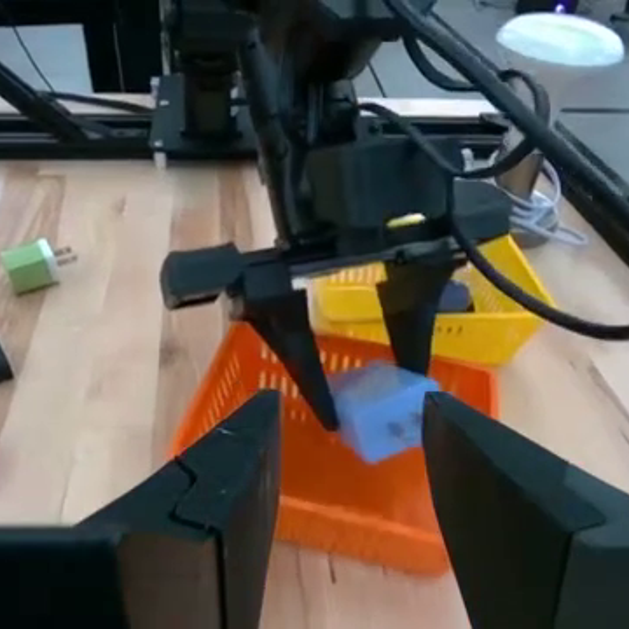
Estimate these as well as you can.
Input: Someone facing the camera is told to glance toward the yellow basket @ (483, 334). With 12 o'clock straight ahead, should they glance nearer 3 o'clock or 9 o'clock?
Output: 9 o'clock
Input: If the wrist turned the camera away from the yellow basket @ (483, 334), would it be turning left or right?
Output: Left
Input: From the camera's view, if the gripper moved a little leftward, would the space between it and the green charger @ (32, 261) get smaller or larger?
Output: Smaller
